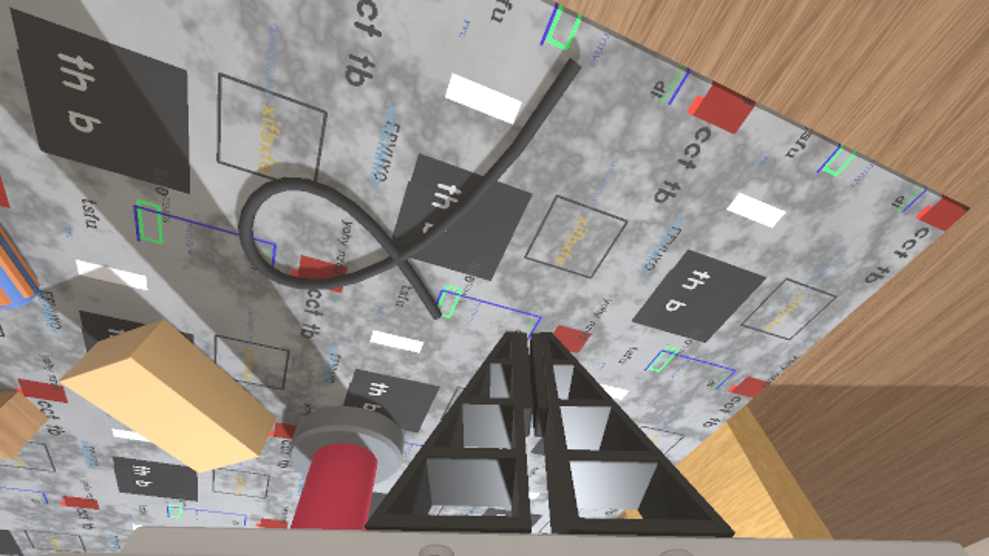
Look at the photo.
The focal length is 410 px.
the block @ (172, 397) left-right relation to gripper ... left
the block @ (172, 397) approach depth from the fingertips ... 8.8 centimetres
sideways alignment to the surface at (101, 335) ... left by 26.9 centimetres
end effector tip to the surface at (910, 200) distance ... 27.8 centimetres
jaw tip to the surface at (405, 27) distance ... 15.2 centimetres
